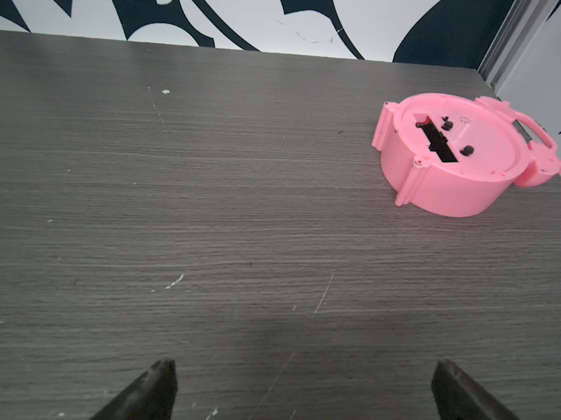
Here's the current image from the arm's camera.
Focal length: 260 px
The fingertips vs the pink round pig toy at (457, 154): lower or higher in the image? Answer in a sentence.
In the image, the fingertips appear lower than the pink round pig toy at (457, 154).
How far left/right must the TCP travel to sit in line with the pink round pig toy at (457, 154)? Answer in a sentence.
Centering the tool tip on the pink round pig toy at (457, 154) calls for a sideways translation of 9.5cm to the right.
